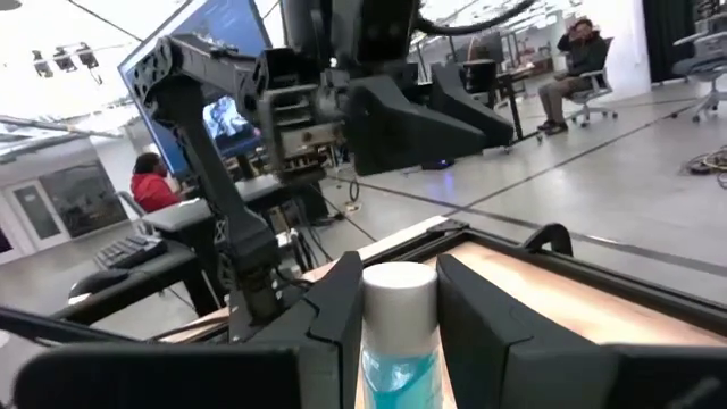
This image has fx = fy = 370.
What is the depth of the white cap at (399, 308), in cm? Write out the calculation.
Real span ≈ 2.5 cm
Endpoints: (399, 263), (399, 356)
Span in pixels = 356 - 263 = 93 px
Distance = focal length · real span / span in pixels = 370 · 2.5 / 93 = 9.9 cm
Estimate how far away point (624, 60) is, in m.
5.099
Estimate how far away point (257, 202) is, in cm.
104.0
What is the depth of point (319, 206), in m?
4.261
